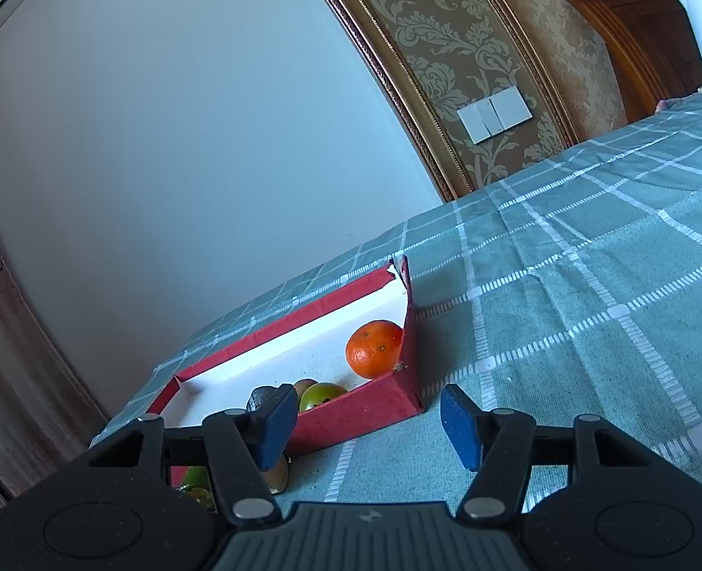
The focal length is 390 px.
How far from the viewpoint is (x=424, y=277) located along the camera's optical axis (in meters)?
0.413

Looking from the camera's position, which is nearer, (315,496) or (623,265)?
(315,496)

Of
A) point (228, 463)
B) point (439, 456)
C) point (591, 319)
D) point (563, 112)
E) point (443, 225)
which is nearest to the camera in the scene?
point (228, 463)

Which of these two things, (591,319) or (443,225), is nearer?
(591,319)

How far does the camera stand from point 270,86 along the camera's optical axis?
0.857 metres

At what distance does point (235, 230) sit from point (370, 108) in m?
0.443

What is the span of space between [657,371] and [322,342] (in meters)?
0.301

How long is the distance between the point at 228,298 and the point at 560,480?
38.08 inches

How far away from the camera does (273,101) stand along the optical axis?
868 mm

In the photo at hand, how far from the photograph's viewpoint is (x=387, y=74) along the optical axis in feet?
2.563

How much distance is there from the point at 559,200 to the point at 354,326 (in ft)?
0.886

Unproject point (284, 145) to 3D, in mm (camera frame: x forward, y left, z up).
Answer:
(898, 162, 337)

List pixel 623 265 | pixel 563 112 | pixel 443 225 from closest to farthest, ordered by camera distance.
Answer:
1. pixel 623 265
2. pixel 443 225
3. pixel 563 112

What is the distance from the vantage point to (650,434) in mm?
116

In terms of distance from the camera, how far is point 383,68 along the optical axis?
778mm

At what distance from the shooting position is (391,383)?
0.698ft

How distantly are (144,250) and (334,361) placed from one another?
2.782ft

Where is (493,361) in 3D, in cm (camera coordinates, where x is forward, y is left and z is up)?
(22.2, -8.5, -4.5)

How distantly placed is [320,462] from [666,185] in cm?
38.5

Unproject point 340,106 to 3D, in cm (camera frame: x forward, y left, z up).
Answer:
(87.1, 2.8, 42.6)

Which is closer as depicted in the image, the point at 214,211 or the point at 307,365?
the point at 307,365

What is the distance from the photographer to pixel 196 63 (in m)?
0.838

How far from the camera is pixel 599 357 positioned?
0.172 metres
